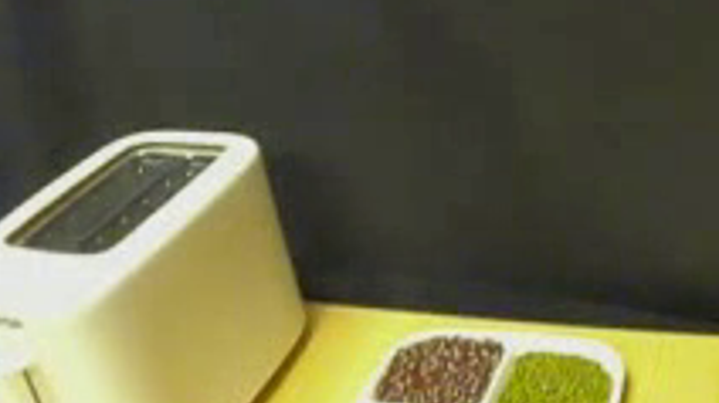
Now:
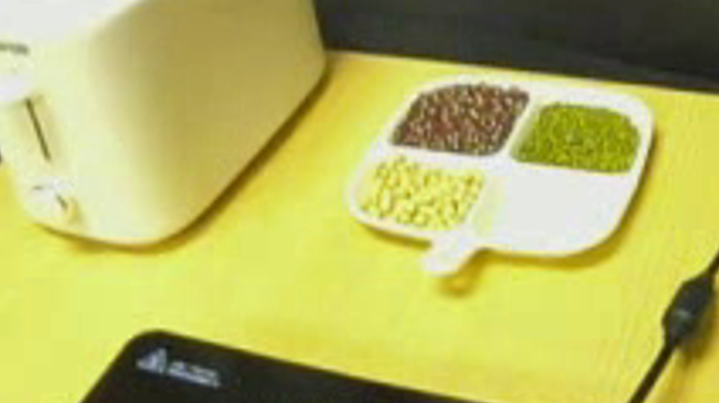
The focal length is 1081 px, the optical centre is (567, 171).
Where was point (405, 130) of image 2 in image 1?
[386, 385]
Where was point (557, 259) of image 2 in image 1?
out of view
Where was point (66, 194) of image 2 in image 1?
out of view
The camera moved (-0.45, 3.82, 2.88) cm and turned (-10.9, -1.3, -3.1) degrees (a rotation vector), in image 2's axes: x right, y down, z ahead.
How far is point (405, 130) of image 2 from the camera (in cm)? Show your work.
Match in image 1: (386, 385)
Lens distortion: too large to triangulate
Estimated depth ≈ 57.9 cm
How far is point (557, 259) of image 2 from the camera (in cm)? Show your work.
Match in image 1: out of view, so can't triangulate
Estimated depth ≈ 50.4 cm
